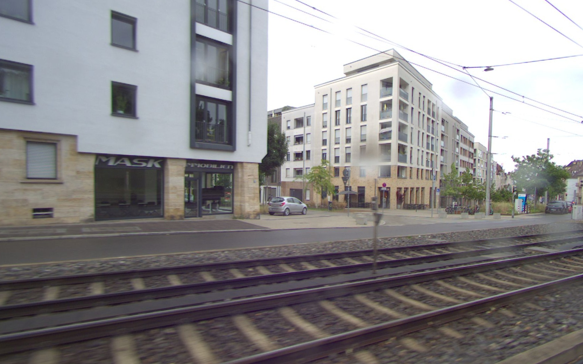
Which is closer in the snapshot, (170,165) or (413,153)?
(170,165)

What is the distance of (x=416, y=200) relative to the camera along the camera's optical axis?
168 ft

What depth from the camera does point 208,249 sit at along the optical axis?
940 centimetres

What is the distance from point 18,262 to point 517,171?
51.6 m

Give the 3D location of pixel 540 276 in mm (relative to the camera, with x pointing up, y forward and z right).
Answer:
(-1820, 6683, 5007)

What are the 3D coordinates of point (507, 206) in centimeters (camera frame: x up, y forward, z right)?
(-256, 3649, 2342)

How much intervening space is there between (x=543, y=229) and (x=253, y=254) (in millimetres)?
14554

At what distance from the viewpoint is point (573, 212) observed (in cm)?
2462

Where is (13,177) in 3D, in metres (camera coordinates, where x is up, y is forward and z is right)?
(0.18, 14.11, -11.04)

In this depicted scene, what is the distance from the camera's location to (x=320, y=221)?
63.0 feet

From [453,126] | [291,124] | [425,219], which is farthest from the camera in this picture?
[453,126]

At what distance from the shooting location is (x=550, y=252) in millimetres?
9035

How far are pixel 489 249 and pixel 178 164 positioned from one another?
48.8 feet

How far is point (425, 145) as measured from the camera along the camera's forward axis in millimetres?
58957

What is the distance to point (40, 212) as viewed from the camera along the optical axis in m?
15.0

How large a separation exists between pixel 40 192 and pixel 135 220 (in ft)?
12.4

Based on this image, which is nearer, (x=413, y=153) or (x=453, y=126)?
(x=413, y=153)

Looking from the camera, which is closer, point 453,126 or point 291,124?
point 291,124

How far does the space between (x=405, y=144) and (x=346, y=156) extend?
882 centimetres

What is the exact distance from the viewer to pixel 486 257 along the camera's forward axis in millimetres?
8340

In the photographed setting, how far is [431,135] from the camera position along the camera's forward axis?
62.6 m

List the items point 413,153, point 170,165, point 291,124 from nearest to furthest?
point 170,165, point 413,153, point 291,124

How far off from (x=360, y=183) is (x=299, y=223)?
1380 inches
